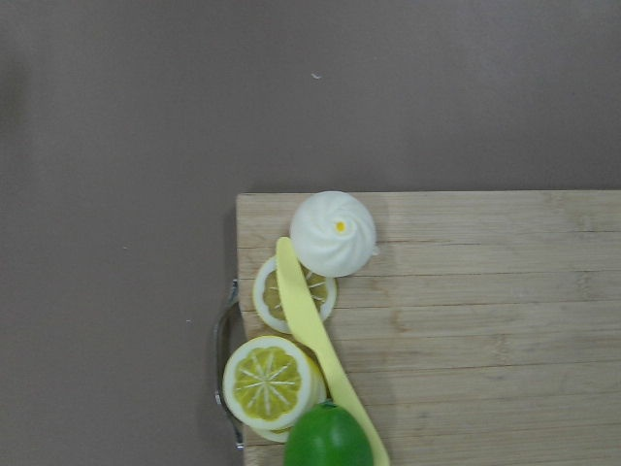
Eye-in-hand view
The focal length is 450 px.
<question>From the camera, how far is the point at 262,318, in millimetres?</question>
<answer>313</answer>
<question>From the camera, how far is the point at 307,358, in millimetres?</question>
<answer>301</answer>
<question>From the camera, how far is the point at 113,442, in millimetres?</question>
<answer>307</answer>
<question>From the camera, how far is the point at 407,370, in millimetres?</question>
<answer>322</answer>
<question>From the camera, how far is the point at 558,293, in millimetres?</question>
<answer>342</answer>
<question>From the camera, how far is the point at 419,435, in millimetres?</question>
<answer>315</answer>
